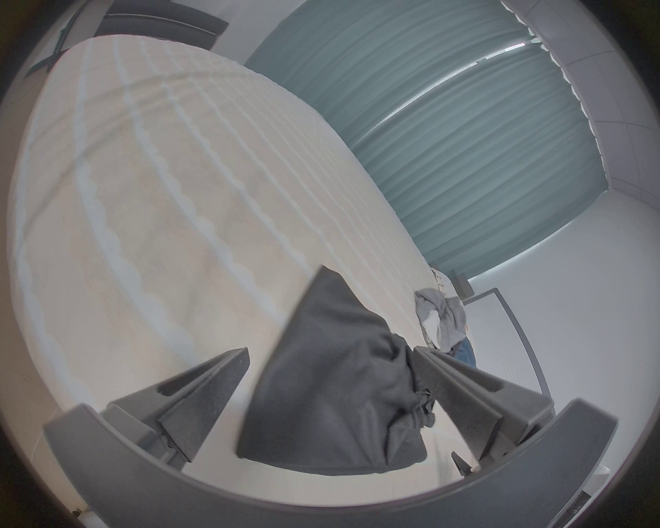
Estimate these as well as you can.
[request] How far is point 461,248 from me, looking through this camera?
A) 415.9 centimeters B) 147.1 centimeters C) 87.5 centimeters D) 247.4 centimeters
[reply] B
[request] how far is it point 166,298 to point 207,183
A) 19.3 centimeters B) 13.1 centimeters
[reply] B
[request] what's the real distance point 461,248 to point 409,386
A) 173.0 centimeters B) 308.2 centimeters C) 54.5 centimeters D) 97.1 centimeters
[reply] A
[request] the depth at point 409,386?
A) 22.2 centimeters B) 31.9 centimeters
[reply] A
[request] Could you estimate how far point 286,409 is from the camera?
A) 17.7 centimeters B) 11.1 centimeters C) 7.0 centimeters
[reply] B
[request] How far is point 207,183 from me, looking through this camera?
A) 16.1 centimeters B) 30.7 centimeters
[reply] A
